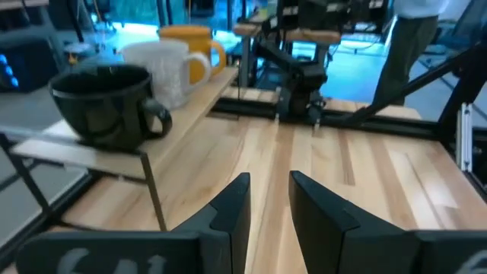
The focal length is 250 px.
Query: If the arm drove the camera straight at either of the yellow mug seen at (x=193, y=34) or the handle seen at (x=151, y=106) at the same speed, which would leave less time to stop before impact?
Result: The handle
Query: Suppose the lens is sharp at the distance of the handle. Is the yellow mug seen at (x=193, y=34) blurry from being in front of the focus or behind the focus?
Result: Behind the focus
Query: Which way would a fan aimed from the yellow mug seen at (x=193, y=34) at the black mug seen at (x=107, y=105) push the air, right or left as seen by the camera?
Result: Left
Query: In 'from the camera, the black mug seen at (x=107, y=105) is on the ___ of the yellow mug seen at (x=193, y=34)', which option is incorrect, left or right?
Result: Right
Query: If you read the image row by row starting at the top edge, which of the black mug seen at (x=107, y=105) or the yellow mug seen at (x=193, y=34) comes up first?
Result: The yellow mug
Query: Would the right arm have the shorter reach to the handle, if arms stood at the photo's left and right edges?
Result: No
